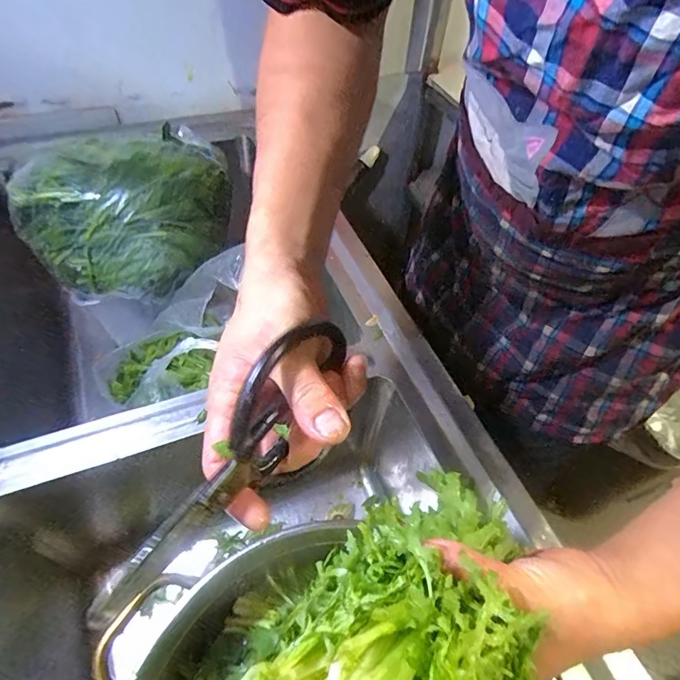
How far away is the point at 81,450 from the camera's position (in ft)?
1.466

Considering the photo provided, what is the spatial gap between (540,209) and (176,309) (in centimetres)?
46.7

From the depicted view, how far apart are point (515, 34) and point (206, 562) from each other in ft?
2.142

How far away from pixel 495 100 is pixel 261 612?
503mm

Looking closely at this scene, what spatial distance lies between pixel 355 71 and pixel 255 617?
1.649 ft

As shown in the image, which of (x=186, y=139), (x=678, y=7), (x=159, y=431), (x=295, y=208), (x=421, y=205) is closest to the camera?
(x=678, y=7)

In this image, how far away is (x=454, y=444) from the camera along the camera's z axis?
47.8 centimetres

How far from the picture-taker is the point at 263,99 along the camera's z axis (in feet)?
1.281

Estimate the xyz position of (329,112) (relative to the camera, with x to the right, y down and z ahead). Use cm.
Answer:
(-0.7, -17.1, 36.8)

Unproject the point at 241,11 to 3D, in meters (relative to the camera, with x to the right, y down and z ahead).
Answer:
(-0.159, -0.532, 0.813)

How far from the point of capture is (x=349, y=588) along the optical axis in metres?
0.246

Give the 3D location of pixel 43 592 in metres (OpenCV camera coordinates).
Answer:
(-0.319, 0.274, 0.480)

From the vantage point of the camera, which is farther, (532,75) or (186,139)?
(186,139)

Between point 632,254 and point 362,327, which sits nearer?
point 632,254

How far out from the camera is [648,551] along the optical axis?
26.2cm

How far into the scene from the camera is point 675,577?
24.8cm

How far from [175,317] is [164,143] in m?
0.278

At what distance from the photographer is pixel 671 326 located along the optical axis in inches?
18.26

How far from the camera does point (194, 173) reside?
710mm

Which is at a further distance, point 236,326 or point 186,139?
point 186,139

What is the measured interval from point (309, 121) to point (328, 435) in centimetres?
24.3

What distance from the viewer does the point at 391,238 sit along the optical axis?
116.2cm

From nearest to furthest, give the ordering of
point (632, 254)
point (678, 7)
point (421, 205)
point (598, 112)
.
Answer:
point (678, 7) → point (598, 112) → point (632, 254) → point (421, 205)
